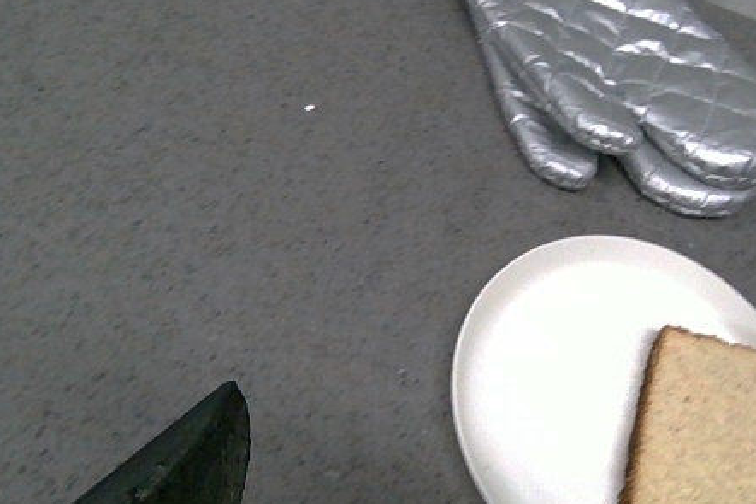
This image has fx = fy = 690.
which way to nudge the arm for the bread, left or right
right
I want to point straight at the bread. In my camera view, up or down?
down
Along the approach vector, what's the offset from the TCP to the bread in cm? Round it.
15
